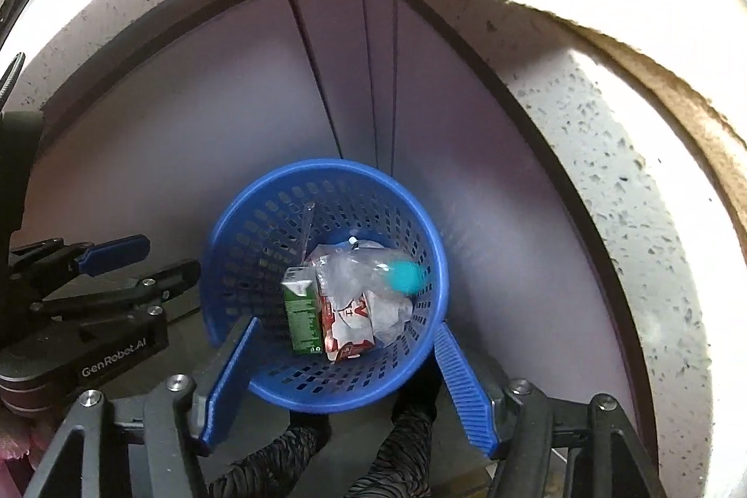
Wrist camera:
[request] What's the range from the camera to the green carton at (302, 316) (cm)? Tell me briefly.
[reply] Somewhere near 40.8 centimetres.
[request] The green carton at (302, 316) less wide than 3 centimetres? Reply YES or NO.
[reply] NO
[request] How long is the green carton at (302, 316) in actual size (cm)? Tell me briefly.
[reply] close to 12.2 centimetres
